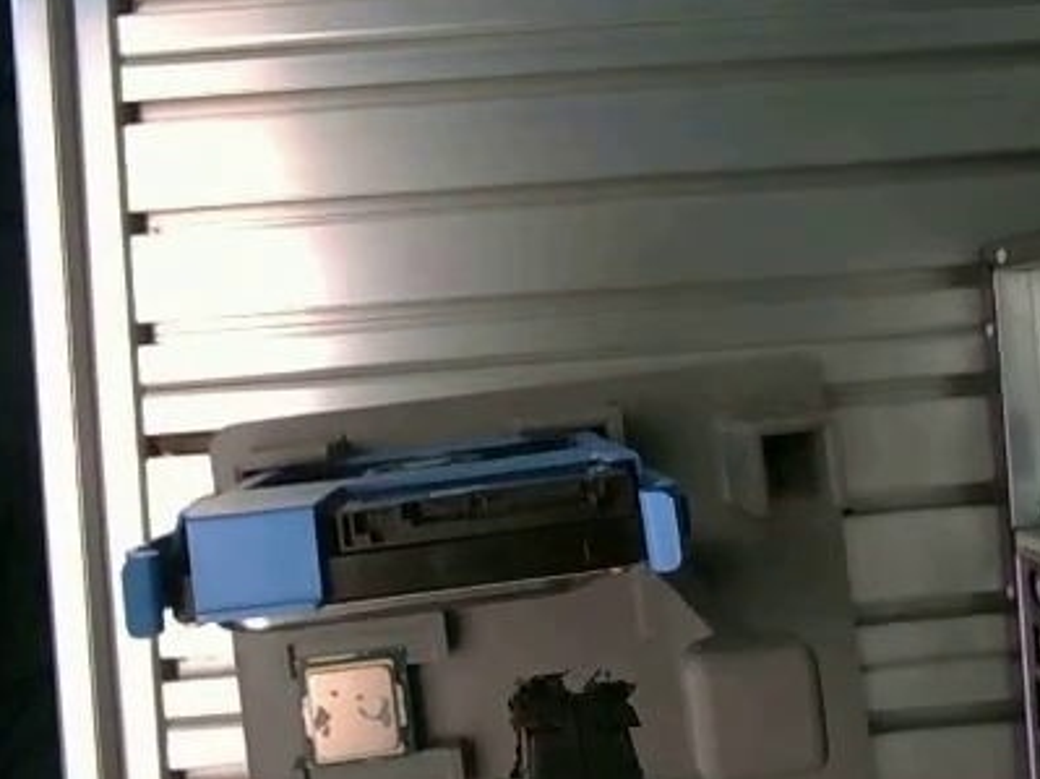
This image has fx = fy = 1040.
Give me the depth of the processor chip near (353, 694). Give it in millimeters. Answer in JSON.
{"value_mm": 346}

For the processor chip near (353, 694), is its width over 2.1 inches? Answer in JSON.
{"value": false}

